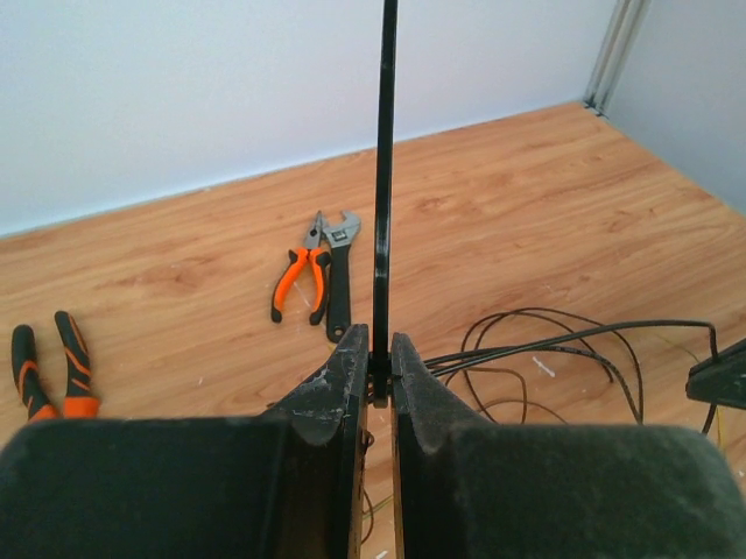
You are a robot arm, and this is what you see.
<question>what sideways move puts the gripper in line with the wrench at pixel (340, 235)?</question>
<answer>Estimate: 5.2 centimetres left.</answer>
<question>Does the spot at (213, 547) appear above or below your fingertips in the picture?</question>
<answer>The spot at (213, 547) appears below the fingertips in the picture.</answer>
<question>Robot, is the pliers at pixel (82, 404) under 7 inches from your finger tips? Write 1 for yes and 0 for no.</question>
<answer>0</answer>
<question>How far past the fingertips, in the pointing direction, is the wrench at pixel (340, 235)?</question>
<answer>Looks like 30.5 centimetres.</answer>
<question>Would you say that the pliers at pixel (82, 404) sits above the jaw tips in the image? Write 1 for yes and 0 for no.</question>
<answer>0.</answer>
